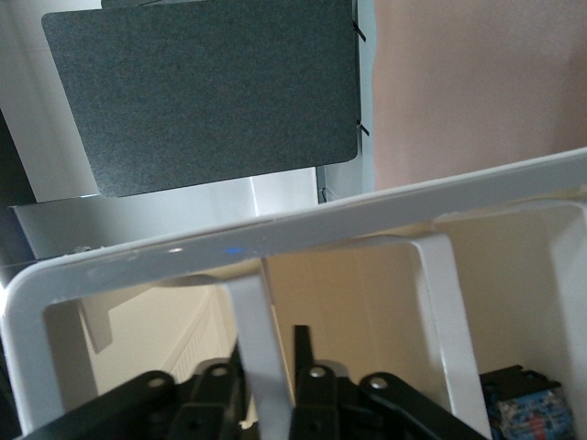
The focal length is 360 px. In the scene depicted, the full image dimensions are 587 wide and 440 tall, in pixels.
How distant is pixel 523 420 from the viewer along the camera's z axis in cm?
16.7

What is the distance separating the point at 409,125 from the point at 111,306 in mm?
415

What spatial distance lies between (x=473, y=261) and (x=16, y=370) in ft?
0.64

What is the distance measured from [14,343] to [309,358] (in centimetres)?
9.2

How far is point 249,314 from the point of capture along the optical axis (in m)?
0.11

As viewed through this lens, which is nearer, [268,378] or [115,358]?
[268,378]

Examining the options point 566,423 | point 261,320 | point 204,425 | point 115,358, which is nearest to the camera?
point 204,425

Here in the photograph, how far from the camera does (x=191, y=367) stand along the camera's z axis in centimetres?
25.9

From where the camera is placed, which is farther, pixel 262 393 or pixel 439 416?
pixel 262 393

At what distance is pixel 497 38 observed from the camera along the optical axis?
289 mm

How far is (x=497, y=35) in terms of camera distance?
0.29 m

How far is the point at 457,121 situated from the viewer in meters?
0.36

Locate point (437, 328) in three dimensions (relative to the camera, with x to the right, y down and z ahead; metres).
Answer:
(0.051, 0.038, 0.128)

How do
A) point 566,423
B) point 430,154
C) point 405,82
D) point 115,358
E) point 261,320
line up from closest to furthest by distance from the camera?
point 261,320, point 115,358, point 566,423, point 430,154, point 405,82

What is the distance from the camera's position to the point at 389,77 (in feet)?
1.61

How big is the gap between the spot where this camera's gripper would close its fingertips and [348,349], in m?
0.04

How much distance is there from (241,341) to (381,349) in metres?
0.10

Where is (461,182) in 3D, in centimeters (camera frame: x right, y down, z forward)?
(5.6, -1.4, 11.9)

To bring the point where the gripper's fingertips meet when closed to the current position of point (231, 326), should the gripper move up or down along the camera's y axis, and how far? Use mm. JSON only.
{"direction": "down", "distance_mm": 41}

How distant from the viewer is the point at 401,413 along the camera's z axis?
0.317ft

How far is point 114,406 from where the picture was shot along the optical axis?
3.85 inches

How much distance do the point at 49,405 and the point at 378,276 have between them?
0.13 metres

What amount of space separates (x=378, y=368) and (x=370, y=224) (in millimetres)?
105

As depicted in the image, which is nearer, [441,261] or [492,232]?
[441,261]

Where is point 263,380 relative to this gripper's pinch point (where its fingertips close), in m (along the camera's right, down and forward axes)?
(0.000, -0.011, -0.049)

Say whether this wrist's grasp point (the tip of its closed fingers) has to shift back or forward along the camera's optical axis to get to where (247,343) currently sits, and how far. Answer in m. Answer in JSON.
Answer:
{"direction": "back", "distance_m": 0.050}

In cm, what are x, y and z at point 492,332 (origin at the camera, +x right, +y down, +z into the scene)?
(10.7, 5.9, 19.3)
